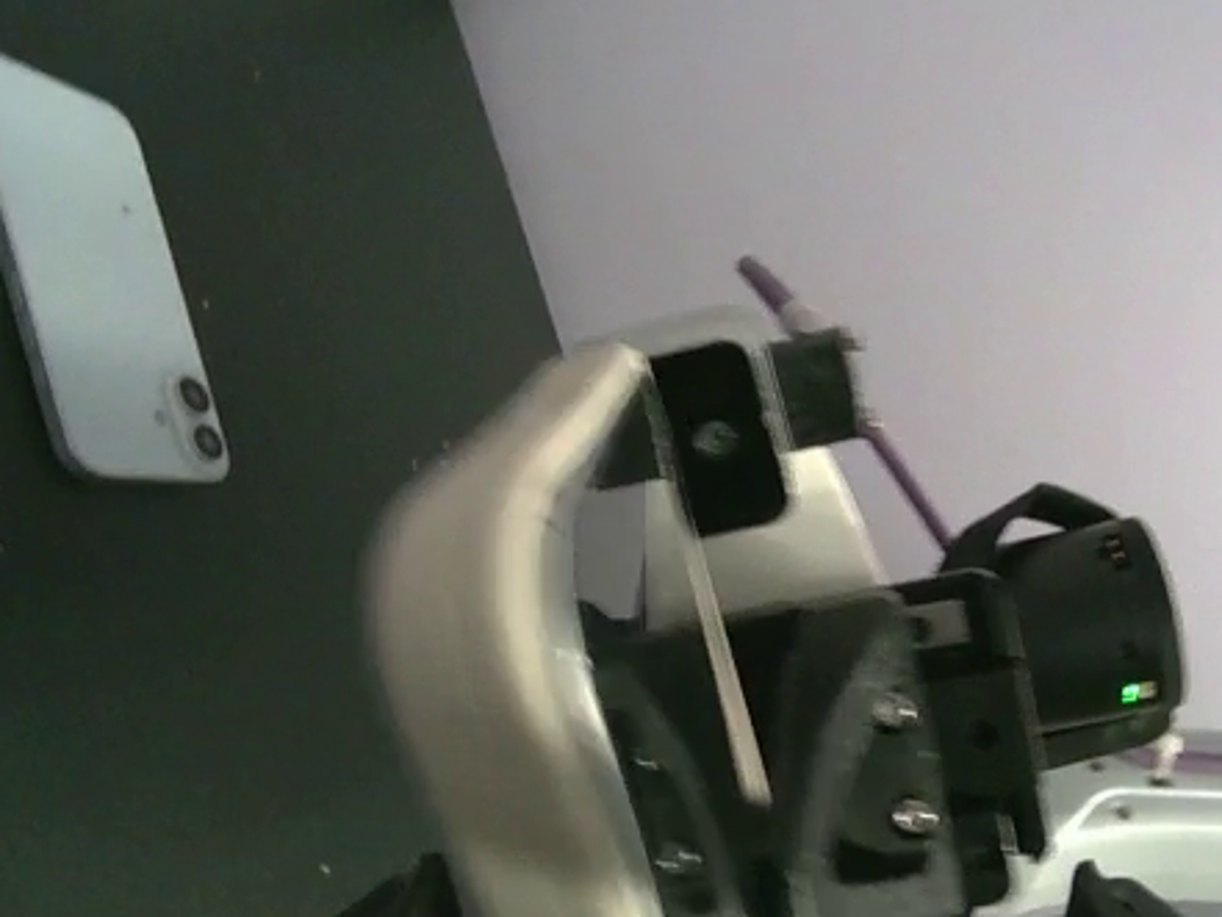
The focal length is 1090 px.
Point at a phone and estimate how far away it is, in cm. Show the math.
Pixel: (90, 264)
Edges: (30, 69), (150, 481)
Size in pixels = √((150 - 30)² + (481 - 69)²) = 429 px
Physical size ≈ 14.7 cm
Distance from the camera = focal length × physical size / size in pixels = 1090 × 14.7 / 429 = 37.3 cm
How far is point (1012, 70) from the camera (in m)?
0.78
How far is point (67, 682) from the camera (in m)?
0.32
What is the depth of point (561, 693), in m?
0.08
